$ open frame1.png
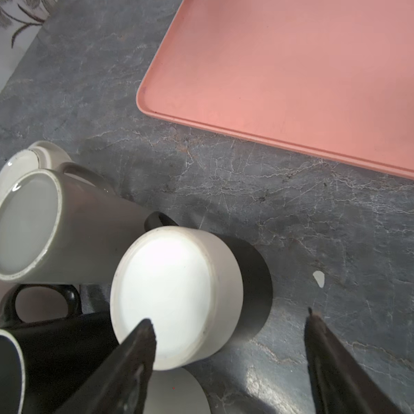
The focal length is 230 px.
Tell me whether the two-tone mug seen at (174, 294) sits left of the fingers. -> yes
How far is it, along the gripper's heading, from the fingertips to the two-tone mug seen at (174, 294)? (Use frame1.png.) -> 2.8 centimetres
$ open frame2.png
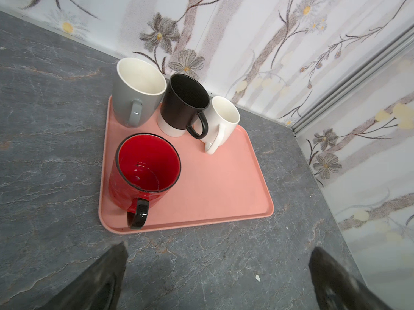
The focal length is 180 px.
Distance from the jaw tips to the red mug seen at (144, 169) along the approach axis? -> 21.5 centimetres
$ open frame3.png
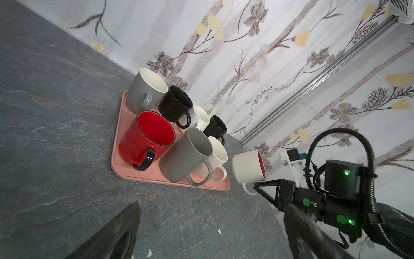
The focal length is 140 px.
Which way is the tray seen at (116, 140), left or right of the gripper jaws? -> left
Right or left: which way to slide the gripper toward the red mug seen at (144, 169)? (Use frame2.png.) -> left
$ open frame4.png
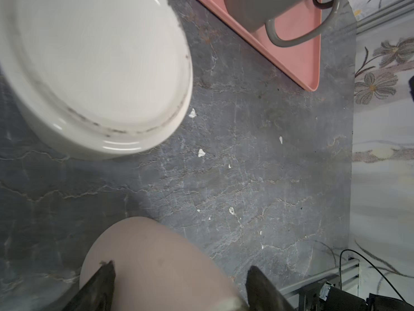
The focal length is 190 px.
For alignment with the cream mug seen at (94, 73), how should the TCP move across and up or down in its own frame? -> left: 3.1 centimetres, up: 8.5 centimetres
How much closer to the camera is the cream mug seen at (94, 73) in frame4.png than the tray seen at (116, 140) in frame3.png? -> 23.2 centimetres
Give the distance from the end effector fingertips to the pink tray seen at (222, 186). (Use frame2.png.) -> 32.7 centimetres
